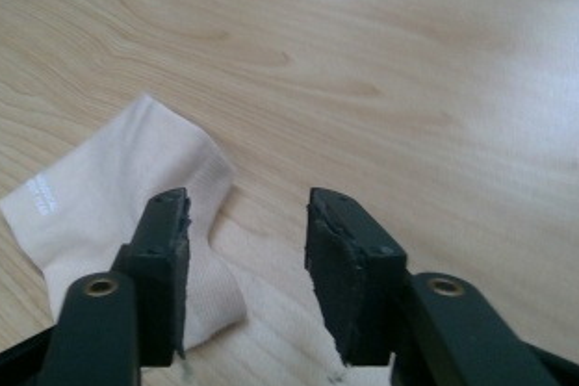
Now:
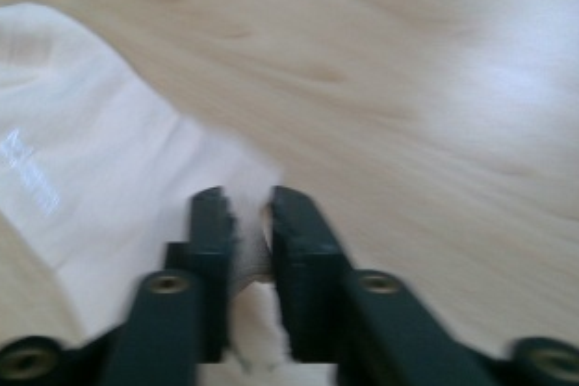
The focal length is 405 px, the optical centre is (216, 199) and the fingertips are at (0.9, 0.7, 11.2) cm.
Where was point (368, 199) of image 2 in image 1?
[416, 200]
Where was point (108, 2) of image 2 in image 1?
[160, 44]
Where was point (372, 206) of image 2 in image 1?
[420, 207]
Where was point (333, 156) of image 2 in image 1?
[376, 162]
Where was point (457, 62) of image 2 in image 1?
[494, 70]
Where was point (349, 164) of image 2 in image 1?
[394, 168]
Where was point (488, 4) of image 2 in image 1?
[521, 17]
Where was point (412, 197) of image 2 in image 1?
[462, 196]
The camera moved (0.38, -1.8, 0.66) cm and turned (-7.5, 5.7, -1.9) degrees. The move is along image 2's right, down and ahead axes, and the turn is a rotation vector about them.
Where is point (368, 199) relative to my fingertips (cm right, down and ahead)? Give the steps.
In image 1: (416, 200)
Lens distortion: small
Corrected for the turn = (416, 200) rotated by (7.5, -5.7, 1.9) degrees = (370, 154)
Shift in y = 154 - 199 = -45 px
Pixels from centre = 154 - 199 = -45 px
Depth = (focal length * move down - pixels from centre * move ahead) / shift = (405 * (-1.8) - (-45) * 0.66) / (-45) = (-729 - (-29.7)) / (-45) = -699.3 / (-45) = 15.5 cm
Right of the camera = (x - centre x) * depth / focal length = (368 - 216) * 15.5 / 405 = 5.8 cm
Down from the camera = (y - centre y) * depth / focal length = (199 - 199) * 15.5 / 405 = 0.0 cm
From the fingertips = (right, down, depth) - fingertips = (5.8, 0.0, 15.5) - (0.9, 0.7, 11.2) = (4.9, -0.7, 4.3) cm
Between the fingers? no
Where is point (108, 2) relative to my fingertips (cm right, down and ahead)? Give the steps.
In image 1: (160, 44)
Lens distortion: small
Corrected for the turn = (160, 44) rotated by (7.5, -5.7, 1.9) degrees = (120, -27)
Shift in y = -27 - 2 = -29 px
Pixels from centre = -27 - 199 = -226 px
Depth = (focal length * move down - pixels from centre * move ahead) / shift = (405 * (-1.8) - (-226) * 0.66) / (-29) = (-729 - (-149.16)) / (-29) = -579.84 / (-29) = 20.0 cm
Right of the camera = (x - centre x) * depth / focal length = (108 - 216) * 20.0 / 405 = -5.3 cm
Down from the camera = (y - centre y) * depth / focal length = (2 - 199) * 20.0 / 405 = -9.7 cm
From the fingertips = (right, down, depth) - fingertips = (-5.3, -9.7, 20.0) - (0.9, 0.7, 11.2) = (-6.2, -10.4, 8.8) cm
Between the fingers? no
